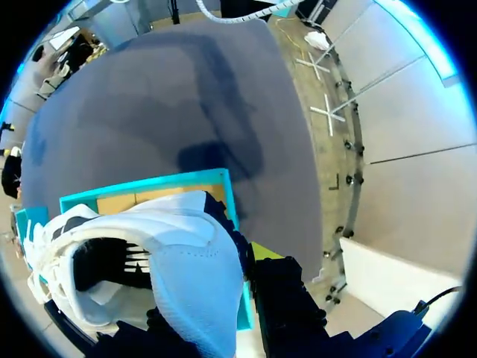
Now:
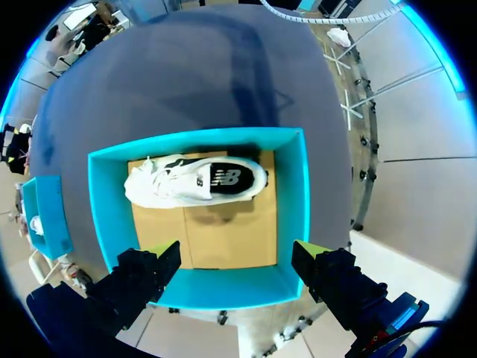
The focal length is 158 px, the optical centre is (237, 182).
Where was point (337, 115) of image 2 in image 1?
[301, 131]
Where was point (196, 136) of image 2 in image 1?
[129, 187]
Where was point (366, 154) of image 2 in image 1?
[351, 157]
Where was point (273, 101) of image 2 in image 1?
[223, 127]
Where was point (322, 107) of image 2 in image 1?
[281, 125]
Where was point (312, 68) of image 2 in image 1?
[271, 81]
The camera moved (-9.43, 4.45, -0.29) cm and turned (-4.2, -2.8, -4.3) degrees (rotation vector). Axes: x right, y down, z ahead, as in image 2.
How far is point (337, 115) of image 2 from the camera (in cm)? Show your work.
In image 1: (301, 131)
Lens distortion: too large to triangulate
Depth ≈ 35.6 cm
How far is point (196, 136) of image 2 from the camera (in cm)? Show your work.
In image 1: (129, 187)
Lens distortion: too large to triangulate
Depth ≈ 20.6 cm
